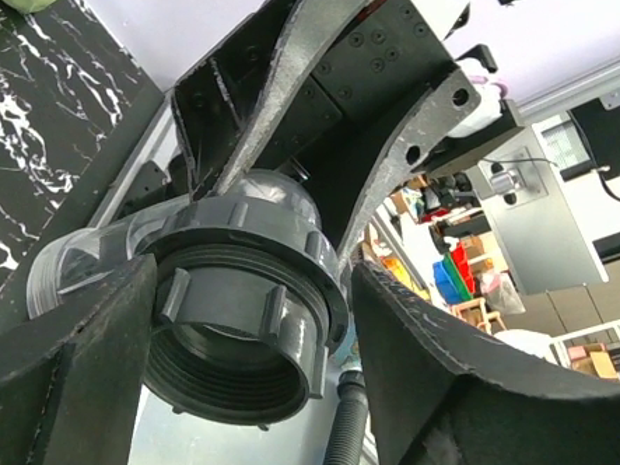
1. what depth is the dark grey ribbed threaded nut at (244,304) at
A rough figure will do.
approximately 0.14m
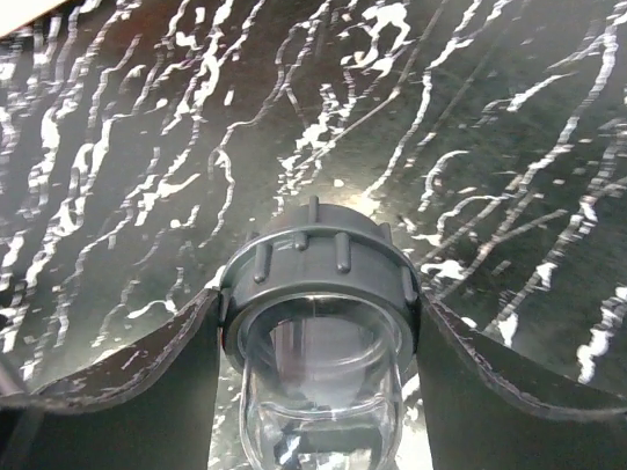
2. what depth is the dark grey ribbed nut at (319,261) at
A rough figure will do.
approximately 0.13m
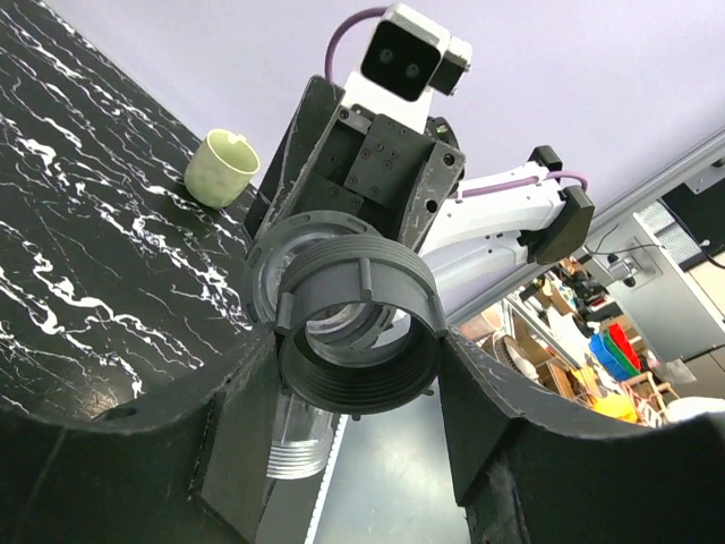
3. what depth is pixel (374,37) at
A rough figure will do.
approximately 0.25m
